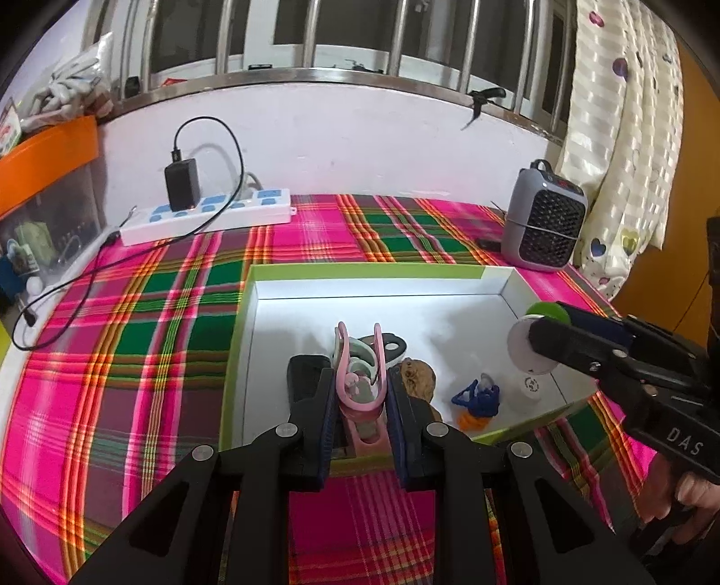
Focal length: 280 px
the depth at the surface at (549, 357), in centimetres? About 11.0 cm.
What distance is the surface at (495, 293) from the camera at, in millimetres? About 259 mm.
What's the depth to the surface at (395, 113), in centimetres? About 37.6 cm.
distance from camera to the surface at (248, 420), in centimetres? About 14.4 cm.
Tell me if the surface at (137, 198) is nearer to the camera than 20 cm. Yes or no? No.
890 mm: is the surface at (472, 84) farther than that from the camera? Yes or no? No.
